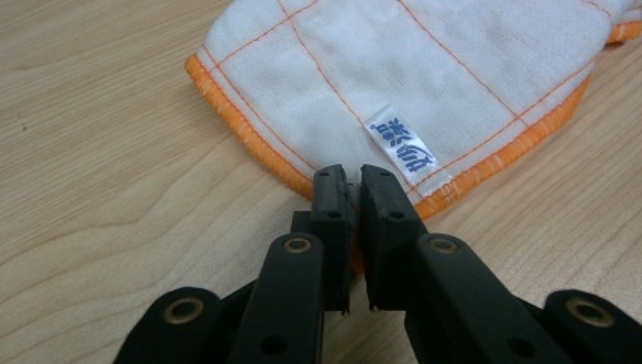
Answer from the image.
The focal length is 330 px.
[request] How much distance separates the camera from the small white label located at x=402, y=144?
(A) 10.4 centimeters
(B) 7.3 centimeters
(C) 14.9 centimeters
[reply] A
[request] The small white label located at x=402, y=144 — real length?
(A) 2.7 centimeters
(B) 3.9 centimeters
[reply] A
